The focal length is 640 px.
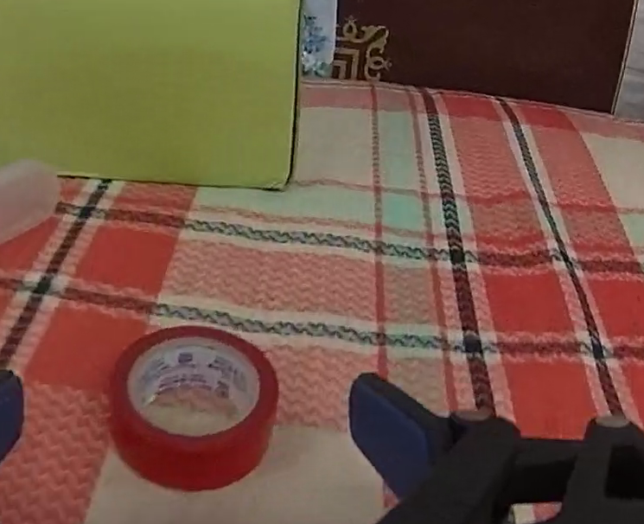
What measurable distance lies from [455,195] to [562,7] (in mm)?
190

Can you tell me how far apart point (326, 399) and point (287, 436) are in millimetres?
19

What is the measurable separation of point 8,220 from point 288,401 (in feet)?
0.441

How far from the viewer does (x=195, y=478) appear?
0.522ft

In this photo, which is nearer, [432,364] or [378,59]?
[432,364]

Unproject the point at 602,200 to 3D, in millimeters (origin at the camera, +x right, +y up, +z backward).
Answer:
(144, 29, -302)

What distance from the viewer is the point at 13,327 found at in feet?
0.643

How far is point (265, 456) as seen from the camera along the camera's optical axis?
175 mm

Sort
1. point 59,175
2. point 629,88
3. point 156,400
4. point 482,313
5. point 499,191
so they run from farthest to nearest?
point 629,88 > point 499,191 > point 59,175 > point 482,313 > point 156,400

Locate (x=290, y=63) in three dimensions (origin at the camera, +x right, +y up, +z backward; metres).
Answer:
(-0.011, 0.077, -0.243)

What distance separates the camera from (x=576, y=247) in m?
0.273

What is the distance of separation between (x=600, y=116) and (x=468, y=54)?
0.098 m

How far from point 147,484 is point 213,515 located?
2.0 cm

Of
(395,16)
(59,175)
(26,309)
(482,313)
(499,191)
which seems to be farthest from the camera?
(395,16)

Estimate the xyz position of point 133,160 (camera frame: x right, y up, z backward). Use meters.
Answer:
(-0.081, 0.044, -0.269)

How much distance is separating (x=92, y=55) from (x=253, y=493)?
0.585ft

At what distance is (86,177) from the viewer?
27.4 centimetres

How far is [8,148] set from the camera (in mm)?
261

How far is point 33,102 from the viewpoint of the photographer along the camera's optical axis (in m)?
0.248

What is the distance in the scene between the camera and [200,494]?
161 mm

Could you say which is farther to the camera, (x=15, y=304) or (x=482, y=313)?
(x=482, y=313)

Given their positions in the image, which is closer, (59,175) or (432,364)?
(432,364)

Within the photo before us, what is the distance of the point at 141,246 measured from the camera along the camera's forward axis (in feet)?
0.788
